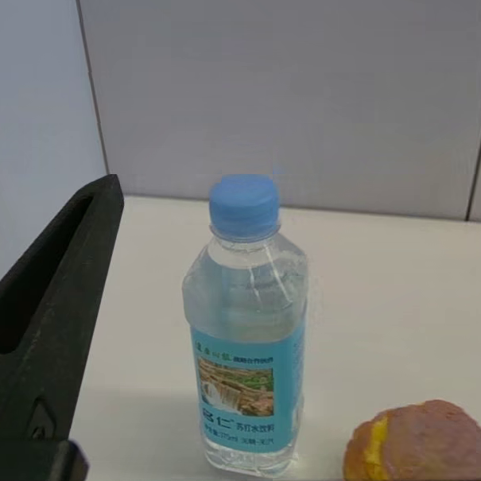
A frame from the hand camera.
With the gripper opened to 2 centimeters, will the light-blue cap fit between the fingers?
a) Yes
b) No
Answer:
b)
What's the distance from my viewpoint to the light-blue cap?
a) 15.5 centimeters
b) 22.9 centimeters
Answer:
b)
